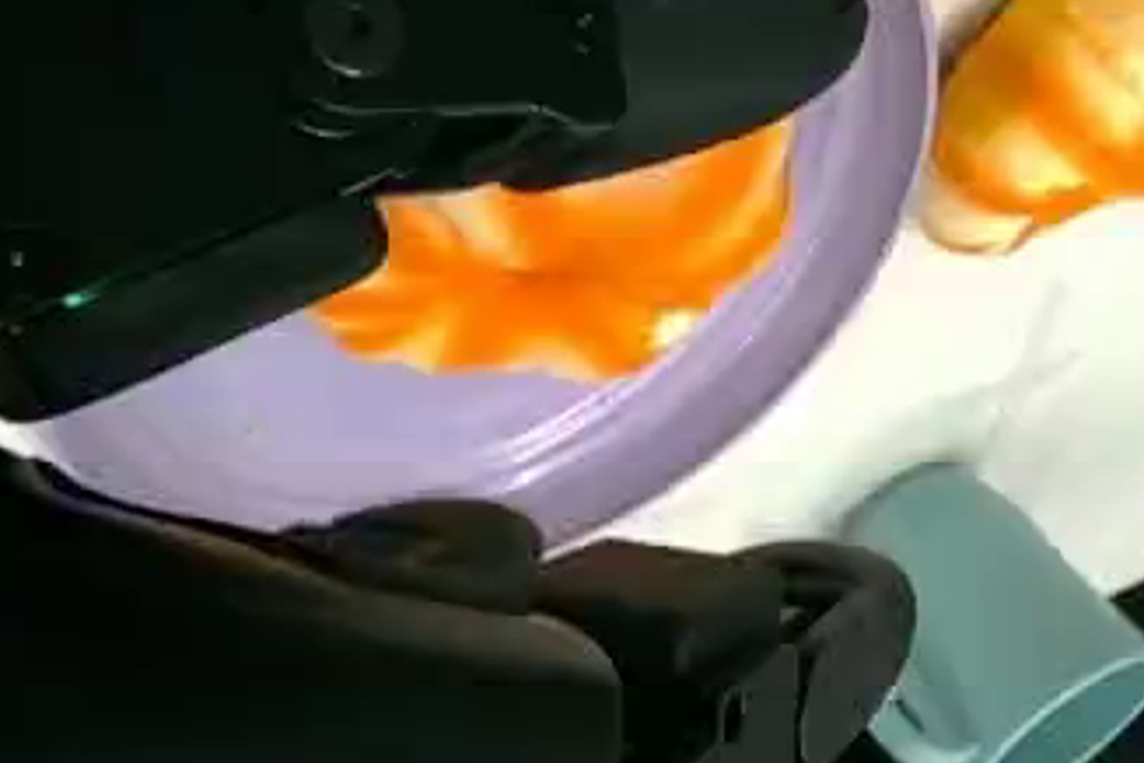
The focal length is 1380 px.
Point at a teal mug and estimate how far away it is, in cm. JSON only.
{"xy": [1026, 680], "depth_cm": 42.5}
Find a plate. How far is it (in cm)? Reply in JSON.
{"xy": [278, 428], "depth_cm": 29.5}
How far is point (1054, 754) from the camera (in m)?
0.471
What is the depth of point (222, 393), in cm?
27.9
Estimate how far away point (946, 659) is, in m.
0.440
